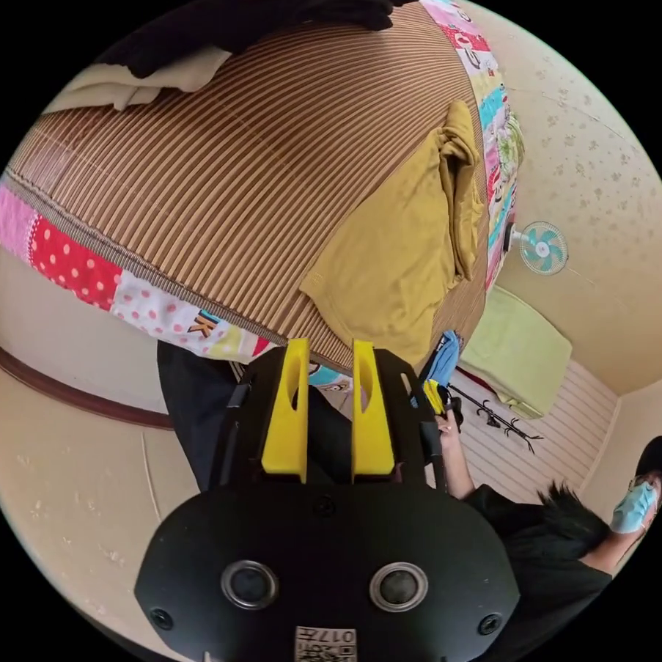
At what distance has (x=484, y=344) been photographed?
1869mm

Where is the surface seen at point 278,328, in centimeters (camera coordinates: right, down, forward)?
(-7.2, -0.3, 27.5)

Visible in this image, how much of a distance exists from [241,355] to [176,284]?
0.142m

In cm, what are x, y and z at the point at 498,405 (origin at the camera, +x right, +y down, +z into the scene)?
(202.3, 85.5, 188.3)

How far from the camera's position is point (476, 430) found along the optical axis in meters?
1.950

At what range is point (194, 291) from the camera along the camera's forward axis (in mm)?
191

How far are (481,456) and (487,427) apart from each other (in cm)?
37.8

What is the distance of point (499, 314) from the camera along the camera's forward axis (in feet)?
5.922

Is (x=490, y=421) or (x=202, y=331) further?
(x=490, y=421)

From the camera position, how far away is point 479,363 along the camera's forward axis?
1873 millimetres

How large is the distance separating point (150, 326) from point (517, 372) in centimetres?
269.5

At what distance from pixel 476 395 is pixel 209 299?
9.094ft

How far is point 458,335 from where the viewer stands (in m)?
1.000

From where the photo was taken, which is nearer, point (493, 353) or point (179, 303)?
point (179, 303)

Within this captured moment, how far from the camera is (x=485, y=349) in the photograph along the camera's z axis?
6.089 ft

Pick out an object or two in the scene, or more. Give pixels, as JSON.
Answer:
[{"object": "striped mat", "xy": [221, 169]}]

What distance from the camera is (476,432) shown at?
1.942 m
